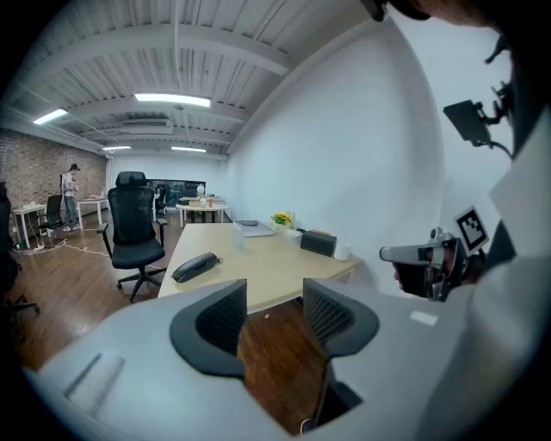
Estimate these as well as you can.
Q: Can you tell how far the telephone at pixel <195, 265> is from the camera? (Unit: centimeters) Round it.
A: 42 centimeters.
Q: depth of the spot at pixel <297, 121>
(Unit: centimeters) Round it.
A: 123 centimeters.
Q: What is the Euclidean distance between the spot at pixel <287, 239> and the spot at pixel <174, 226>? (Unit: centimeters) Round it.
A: 345 centimeters.
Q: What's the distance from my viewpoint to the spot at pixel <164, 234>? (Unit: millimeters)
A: 2351 millimeters.
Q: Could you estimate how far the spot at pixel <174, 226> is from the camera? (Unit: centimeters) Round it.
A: 297 centimeters.
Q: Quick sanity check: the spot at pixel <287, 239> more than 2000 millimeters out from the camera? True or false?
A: False.
